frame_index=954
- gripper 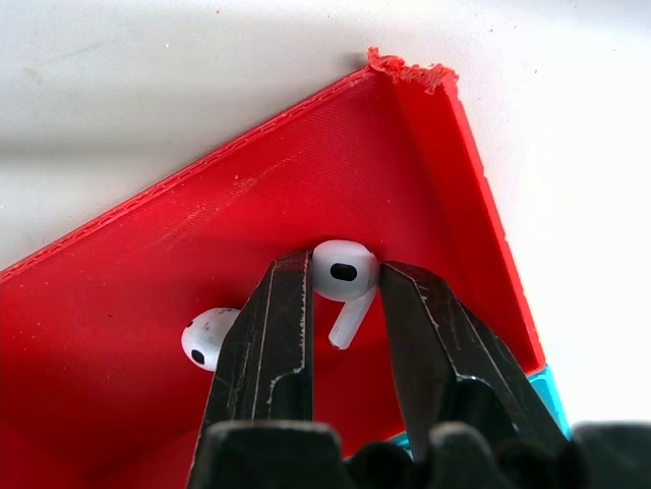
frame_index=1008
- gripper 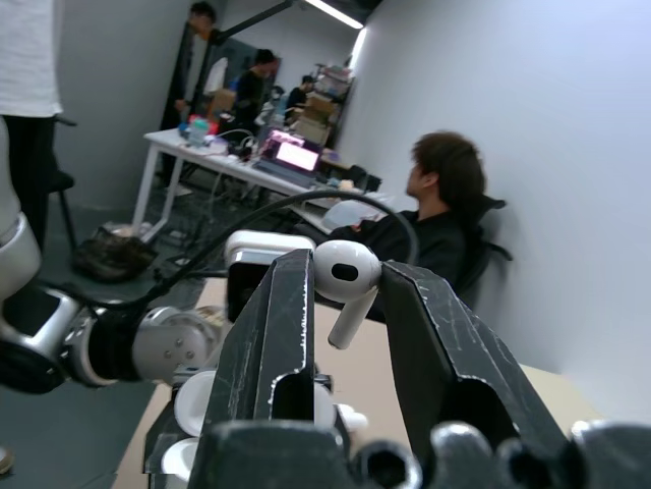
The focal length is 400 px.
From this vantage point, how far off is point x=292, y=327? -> 0.066 metres
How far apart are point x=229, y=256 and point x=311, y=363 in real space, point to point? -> 0.153 metres
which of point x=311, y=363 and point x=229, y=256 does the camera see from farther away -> Point x=229, y=256
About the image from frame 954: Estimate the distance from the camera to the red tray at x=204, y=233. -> 0.100 metres
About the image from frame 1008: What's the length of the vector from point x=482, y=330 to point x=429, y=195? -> 1.236 metres
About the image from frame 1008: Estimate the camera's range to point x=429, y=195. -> 1.253 metres
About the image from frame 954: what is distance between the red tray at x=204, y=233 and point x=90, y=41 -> 0.047 metres
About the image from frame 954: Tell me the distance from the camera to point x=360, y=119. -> 0.092 metres
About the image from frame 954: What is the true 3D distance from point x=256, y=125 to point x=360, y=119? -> 0.024 metres
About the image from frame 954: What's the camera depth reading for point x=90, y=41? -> 0.083 metres
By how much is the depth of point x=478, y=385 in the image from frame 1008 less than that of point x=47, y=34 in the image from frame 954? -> 0.021 metres
